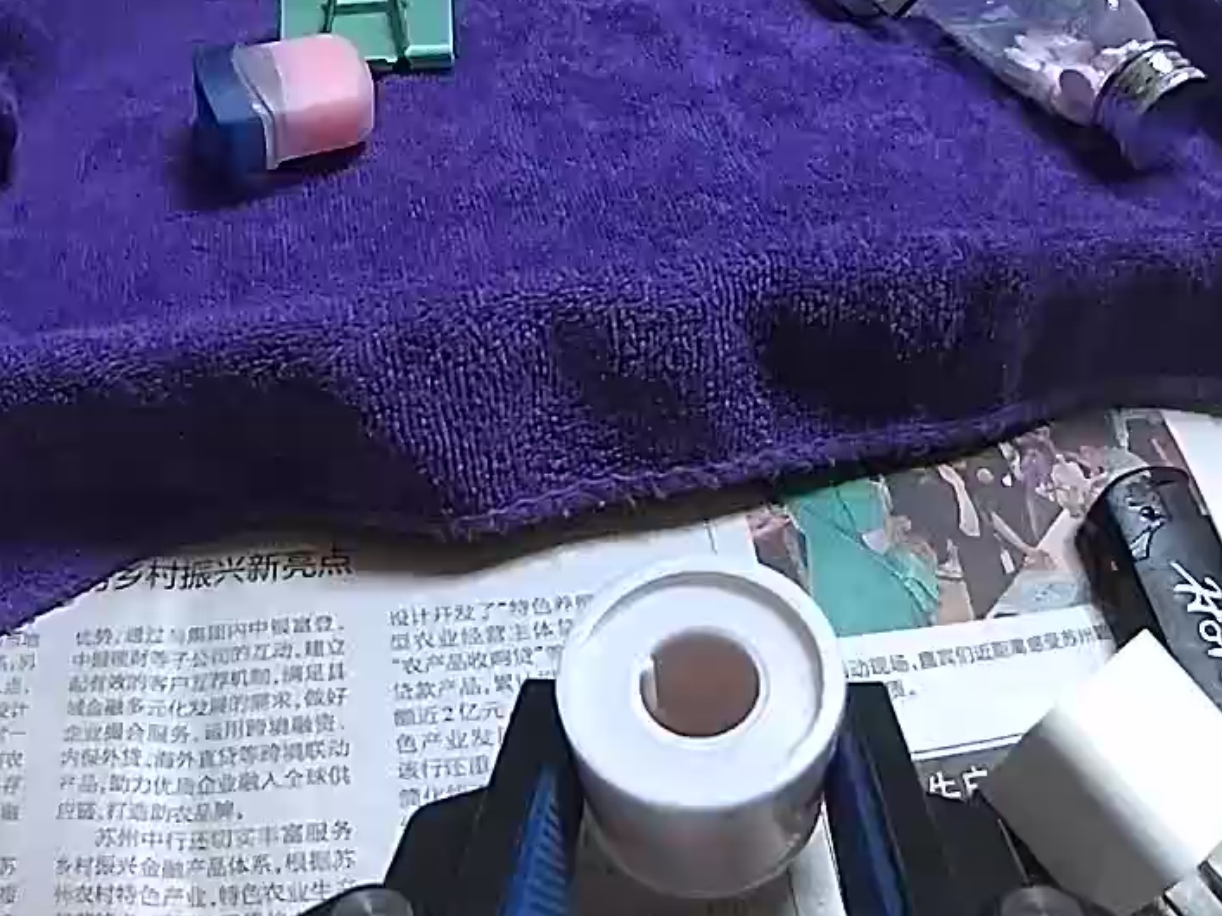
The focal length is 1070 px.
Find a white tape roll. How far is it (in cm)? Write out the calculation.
Pixel: (702, 681)
Opposite edges: (559, 695), (827, 758)
Size in the image = sqrt((827 - 559)^2 + (758 - 695)^2) = 275 px
Actual size: about 2.6 cm
Depth = focal length * actual size / size in the image = 1070 * 2.6 / 275 = 10.1 cm
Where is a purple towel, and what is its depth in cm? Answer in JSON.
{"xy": [424, 377], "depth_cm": 13.6}
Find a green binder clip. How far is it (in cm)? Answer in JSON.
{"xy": [386, 4], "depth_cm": 22.3}
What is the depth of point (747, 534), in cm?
16.4
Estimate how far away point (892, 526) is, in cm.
16.9
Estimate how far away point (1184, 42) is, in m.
0.266
